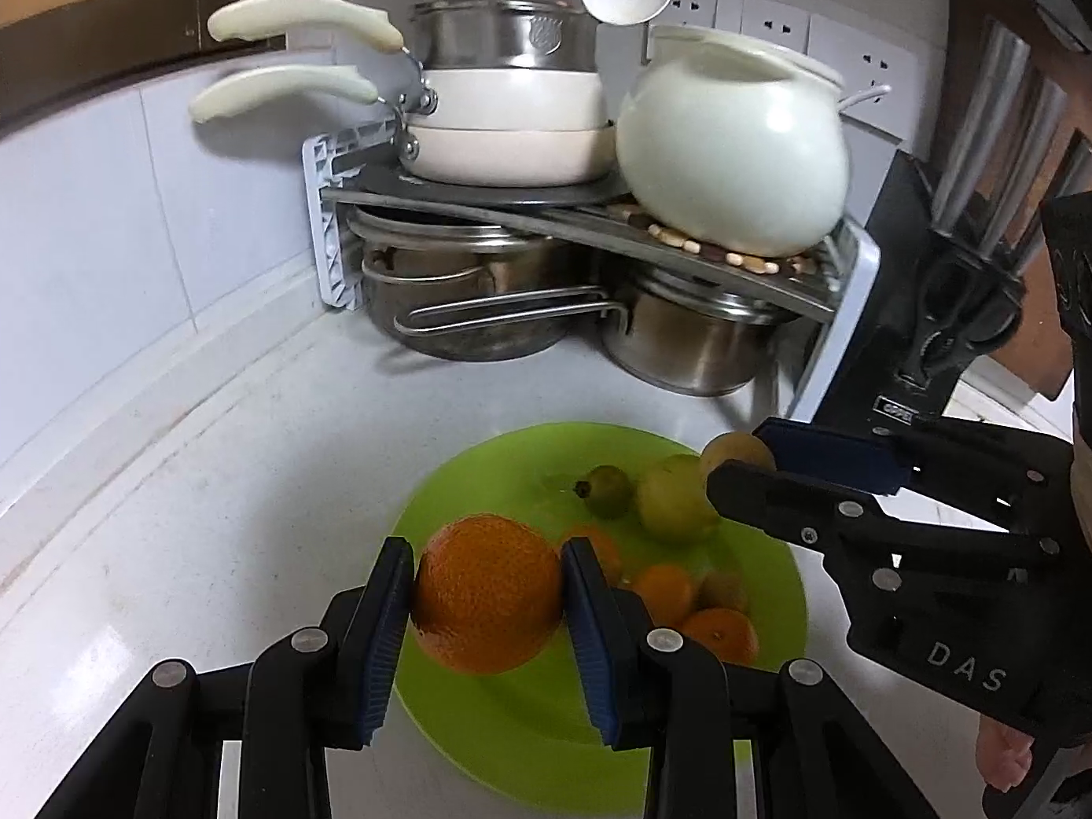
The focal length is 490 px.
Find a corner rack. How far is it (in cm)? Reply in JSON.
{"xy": [571, 218], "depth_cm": 28.0}
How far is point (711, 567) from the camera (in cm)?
23.7
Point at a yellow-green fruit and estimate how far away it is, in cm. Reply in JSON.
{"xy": [677, 499], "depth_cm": 22.7}
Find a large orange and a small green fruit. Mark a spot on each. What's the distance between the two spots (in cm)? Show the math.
Large orange: at (488, 601), depth ≈ 9.9 cm
Small green fruit: at (606, 491), depth ≈ 25.3 cm
Difference in the image plane ≈ 6.4 cm
Depth difference = 25.3 - 9.9 = 15.4 cm
Total distance = sqrt(difference in the image plane^2 + depth difference^2) = sqrt(6.4^2 + 15.4^2) = 16.7 cm
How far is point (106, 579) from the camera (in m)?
0.219
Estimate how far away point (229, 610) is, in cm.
21.9
